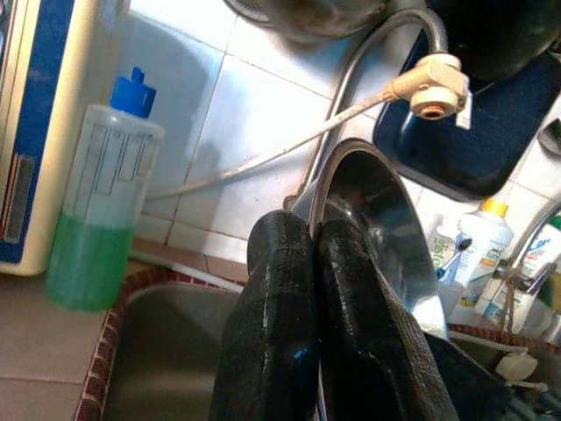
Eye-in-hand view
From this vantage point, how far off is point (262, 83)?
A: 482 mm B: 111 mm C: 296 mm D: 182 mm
A

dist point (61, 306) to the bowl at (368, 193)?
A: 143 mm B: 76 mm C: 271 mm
C

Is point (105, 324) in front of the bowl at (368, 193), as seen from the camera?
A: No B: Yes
A

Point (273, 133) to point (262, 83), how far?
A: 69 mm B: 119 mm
A

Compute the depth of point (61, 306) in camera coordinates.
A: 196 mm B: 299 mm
B

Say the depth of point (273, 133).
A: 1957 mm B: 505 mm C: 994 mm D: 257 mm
B

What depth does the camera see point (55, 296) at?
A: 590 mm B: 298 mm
B

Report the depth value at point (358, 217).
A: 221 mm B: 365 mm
A

